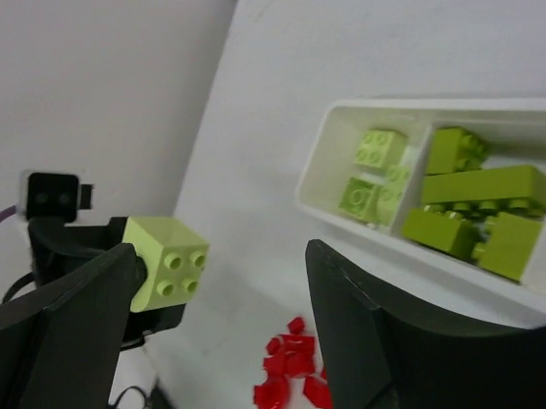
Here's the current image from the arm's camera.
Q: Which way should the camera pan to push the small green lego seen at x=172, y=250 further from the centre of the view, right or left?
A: right
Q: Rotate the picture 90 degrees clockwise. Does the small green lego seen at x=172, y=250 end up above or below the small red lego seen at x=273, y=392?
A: above
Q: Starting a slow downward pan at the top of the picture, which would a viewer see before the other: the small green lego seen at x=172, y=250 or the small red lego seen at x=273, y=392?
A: the small green lego
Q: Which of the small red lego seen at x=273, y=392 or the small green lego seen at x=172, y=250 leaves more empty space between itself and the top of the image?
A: the small red lego
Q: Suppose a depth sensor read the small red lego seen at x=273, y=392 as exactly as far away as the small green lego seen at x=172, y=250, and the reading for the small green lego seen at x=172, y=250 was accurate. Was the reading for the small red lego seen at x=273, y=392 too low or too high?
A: too low
